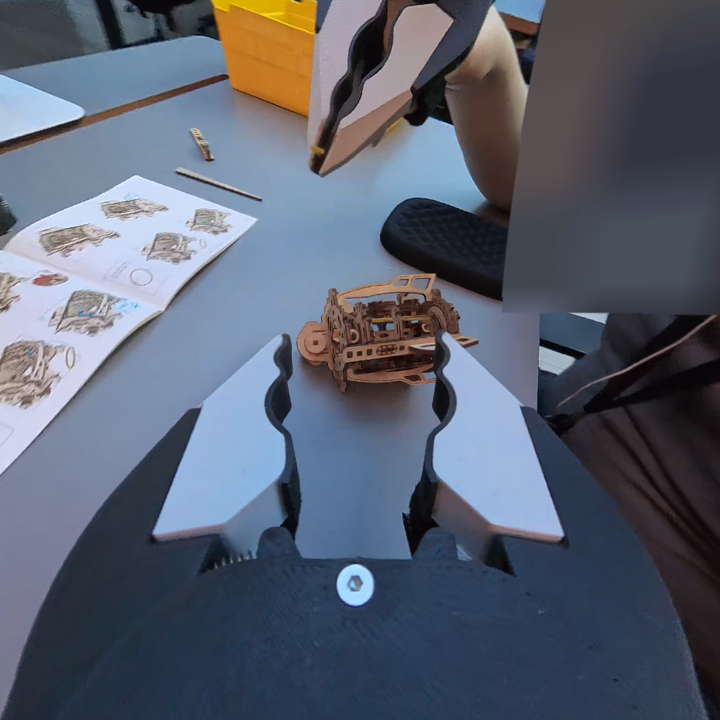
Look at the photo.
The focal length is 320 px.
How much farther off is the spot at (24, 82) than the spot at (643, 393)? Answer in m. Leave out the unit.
0.18
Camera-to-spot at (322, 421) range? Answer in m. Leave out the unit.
0.22
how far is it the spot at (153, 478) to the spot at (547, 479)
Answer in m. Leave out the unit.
0.09
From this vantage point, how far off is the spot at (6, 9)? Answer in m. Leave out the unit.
2.70
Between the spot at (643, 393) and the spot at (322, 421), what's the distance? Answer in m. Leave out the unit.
0.26
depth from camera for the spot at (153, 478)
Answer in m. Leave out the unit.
0.07
